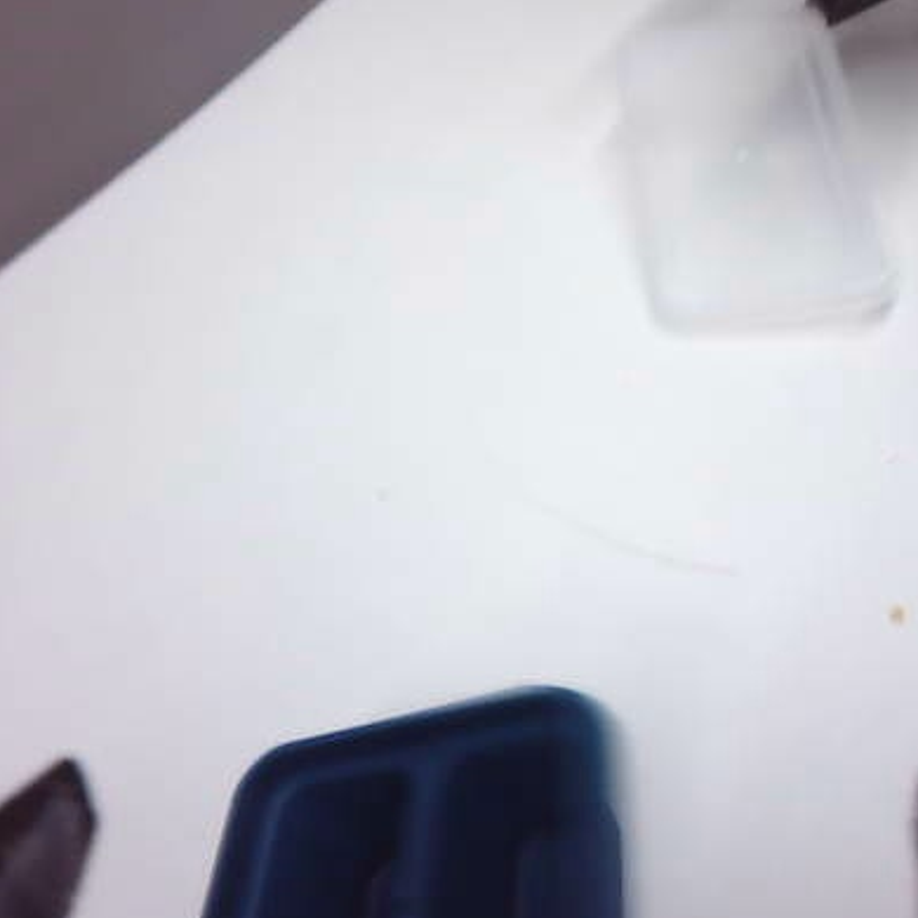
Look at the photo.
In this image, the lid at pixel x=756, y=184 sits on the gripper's right.
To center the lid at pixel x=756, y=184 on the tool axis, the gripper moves 0.06 meters right and 0.03 meters down.
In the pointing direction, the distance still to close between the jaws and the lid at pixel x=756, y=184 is 0.26 meters.
